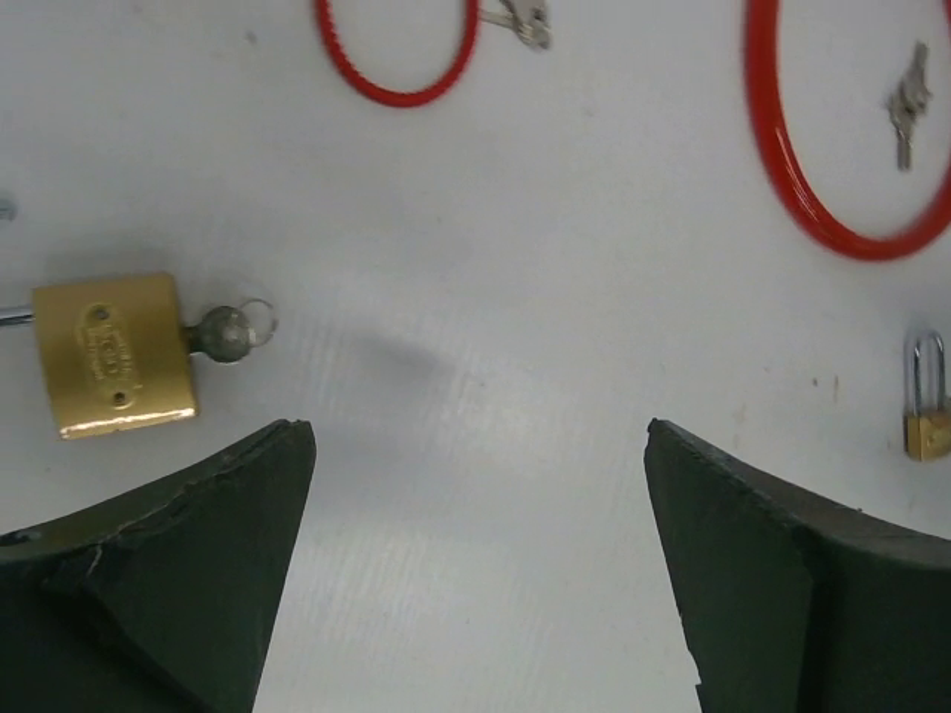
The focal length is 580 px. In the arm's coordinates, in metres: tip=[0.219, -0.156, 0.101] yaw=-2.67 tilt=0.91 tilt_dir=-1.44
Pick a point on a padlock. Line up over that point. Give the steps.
Padlock: at (113, 342)
Where the gripper would land: (392, 401)
Error right in the image ≈ -0.091 m
Error up in the image ≈ 0.022 m
Image right, in the arm's axes = (cos(yaw), sin(yaw)) = (cos(-2.67), sin(-2.67)) = (-0.891, -0.454)
Image up, in the arm's axes = (-sin(yaw), cos(yaw)) = (0.454, -0.891)
Move = error right × image right + error up × image up = -0.091 × (-0.891, -0.454) + 0.022 × (0.454, -0.891) = (0.091, 0.022) m
Goal = tip + move = (0.219, -0.156) + (0.091, 0.022) = (0.310, -0.134) m
Distance to move = √(0.091² + 0.022²) = 0.094 m
Lined up already (within 0.02 m)? 0.094 ≥ 0.02, so no
